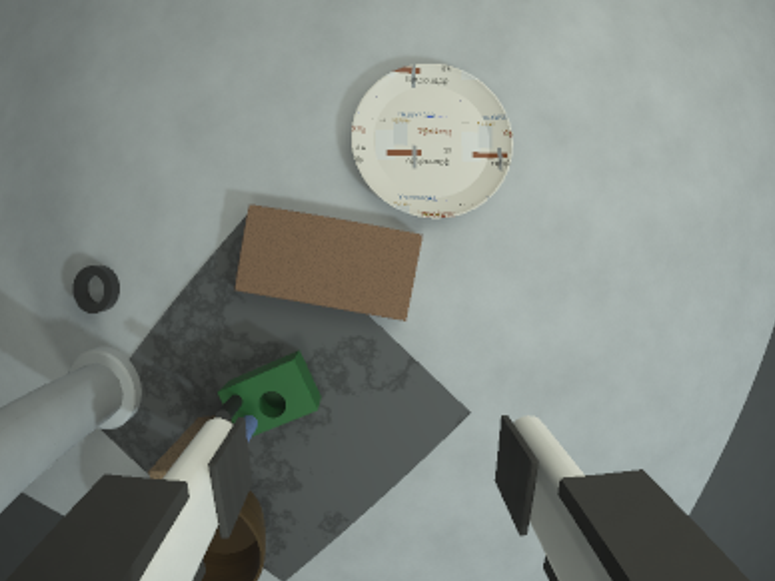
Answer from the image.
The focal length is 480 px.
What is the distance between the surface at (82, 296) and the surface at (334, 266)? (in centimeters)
27 centimetres

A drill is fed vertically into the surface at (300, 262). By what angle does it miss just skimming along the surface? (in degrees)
90 degrees

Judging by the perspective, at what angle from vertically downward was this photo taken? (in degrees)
5 degrees

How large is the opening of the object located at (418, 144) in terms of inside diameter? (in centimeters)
16 centimetres

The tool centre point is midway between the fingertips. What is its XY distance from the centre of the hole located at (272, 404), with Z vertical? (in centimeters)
12 centimetres

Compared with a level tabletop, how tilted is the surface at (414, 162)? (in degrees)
0 degrees

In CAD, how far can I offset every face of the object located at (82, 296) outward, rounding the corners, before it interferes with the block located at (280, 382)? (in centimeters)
15 centimetres

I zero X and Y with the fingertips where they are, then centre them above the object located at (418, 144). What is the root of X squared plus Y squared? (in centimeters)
19 centimetres

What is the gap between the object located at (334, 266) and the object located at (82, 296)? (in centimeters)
14 centimetres

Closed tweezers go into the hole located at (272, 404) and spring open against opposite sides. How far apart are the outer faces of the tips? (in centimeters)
3 centimetres

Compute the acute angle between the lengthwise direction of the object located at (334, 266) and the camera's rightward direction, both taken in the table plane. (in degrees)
11 degrees

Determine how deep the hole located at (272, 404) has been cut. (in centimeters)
3 centimetres

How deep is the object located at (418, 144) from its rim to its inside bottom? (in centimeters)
1 centimetre

